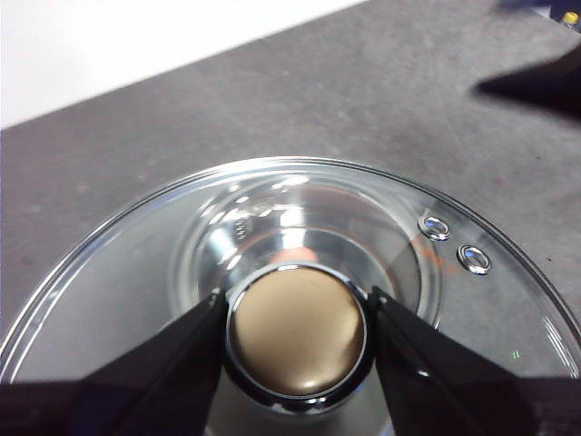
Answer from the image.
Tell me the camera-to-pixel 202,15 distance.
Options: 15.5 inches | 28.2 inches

28.2 inches

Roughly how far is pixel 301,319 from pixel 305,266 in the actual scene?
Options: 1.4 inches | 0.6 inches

0.6 inches

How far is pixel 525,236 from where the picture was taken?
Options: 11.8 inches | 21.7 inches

21.7 inches

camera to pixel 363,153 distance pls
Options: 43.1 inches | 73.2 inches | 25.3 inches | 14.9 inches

25.3 inches

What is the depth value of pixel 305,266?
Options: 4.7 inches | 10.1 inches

4.7 inches

